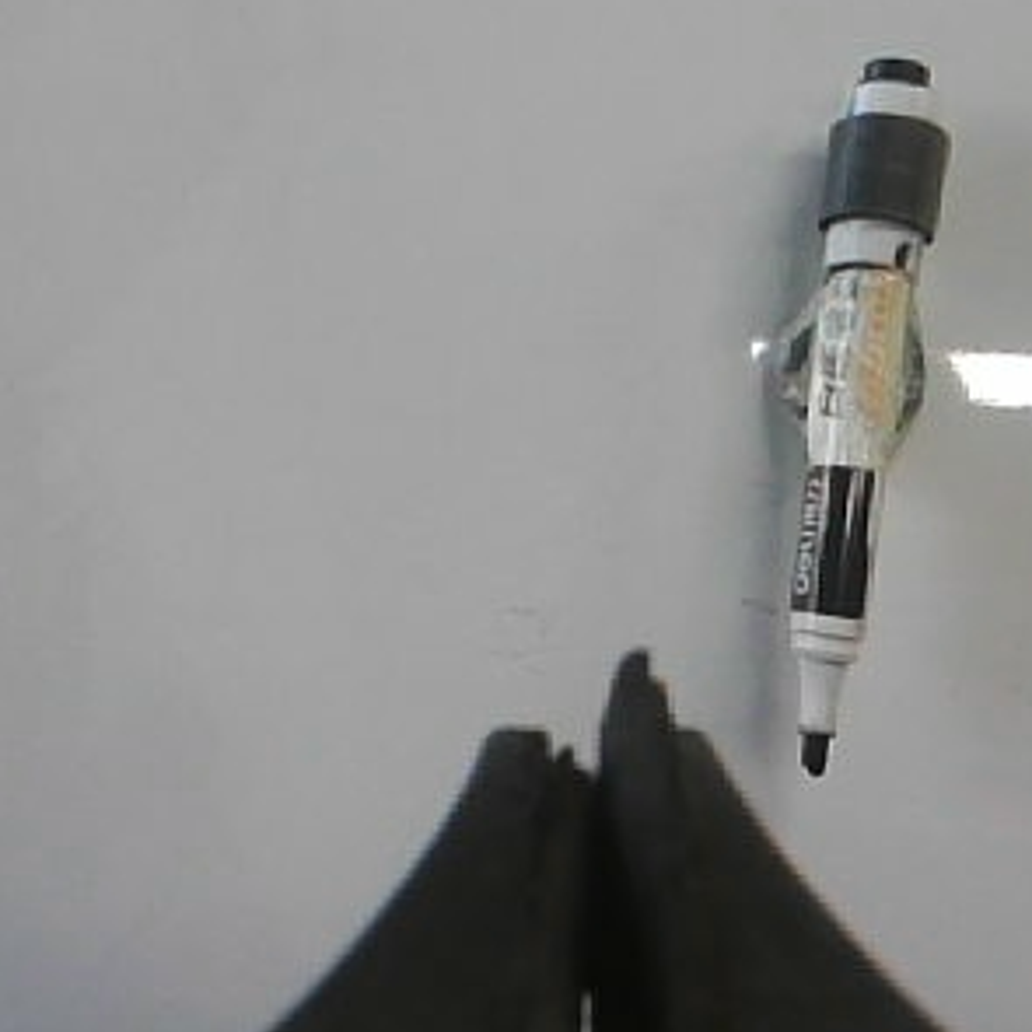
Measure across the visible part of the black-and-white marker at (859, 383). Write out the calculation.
Real size ≈ 13.9 cm
Edges: (814, 771), (898, 62)
Size in the image = √((898 - 814)² + (771 - 62)²) = 714 px
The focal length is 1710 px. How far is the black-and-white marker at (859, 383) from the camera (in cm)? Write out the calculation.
Distance from the camera = focal length · real size / size in the image = 1710 · 13.9 / 714 = 33.3 cm
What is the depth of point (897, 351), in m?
0.33
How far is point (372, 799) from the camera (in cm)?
35.2
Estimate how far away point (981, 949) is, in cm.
34.9
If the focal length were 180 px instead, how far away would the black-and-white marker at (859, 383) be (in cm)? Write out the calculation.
Distance from the camera = focal length · real size / size in the image = 180 · 13.9 / 714 = 3.5 cm
